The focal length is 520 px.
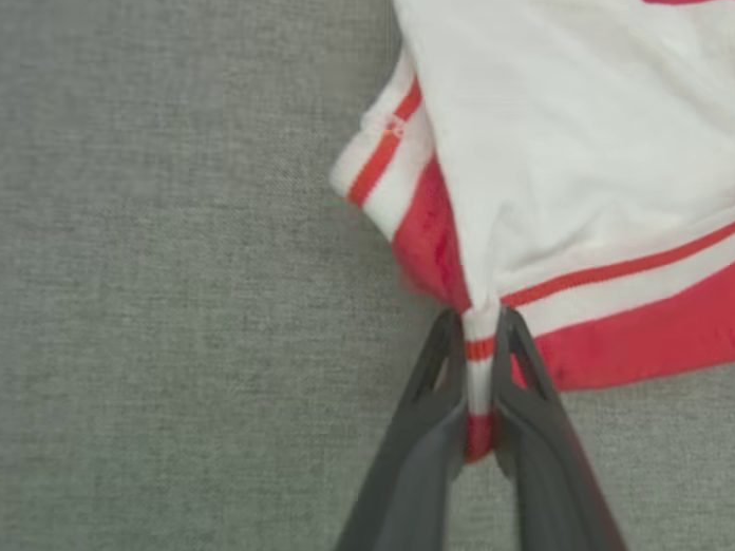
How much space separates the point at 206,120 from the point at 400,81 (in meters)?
0.05

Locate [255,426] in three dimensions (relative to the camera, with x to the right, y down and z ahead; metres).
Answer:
(-0.028, 0.038, 0.134)

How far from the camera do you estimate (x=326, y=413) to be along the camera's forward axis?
0.441ft

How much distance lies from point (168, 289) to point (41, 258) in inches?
1.23

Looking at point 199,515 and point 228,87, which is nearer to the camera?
point 199,515

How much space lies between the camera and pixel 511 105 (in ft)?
0.45

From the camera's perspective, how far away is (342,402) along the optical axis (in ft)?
0.44

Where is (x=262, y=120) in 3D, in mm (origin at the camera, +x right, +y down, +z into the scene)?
(-28, -42, 148)

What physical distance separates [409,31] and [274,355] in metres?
0.10

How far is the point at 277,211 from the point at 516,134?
0.07 metres

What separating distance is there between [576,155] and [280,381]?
0.330 feet

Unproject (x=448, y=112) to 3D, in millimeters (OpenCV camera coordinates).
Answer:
(21, -42, 131)

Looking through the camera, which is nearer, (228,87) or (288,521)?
(288,521)

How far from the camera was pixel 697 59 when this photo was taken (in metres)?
0.15

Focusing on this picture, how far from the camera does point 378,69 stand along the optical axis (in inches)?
6.01

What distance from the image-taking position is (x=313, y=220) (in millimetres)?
143

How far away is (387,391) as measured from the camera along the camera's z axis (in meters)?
0.14

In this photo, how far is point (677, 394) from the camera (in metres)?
0.14

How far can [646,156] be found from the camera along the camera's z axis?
0.466 feet

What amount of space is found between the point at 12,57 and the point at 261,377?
10.8cm
